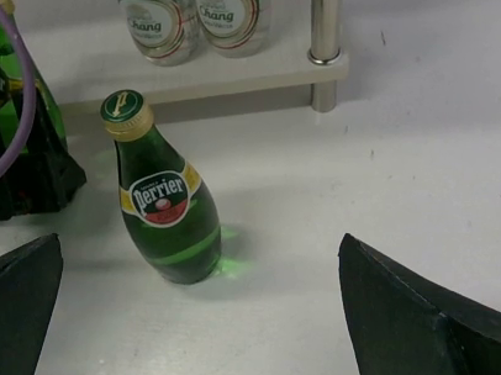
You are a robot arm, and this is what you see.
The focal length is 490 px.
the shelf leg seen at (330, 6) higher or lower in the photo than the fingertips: higher
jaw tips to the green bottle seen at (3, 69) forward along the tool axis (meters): 0.219
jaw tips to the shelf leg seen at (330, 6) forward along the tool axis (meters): 0.278
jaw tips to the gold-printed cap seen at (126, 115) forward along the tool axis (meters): 0.121
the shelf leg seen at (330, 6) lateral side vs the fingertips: right
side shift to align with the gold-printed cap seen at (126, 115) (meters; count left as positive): 0.044
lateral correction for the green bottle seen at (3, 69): left
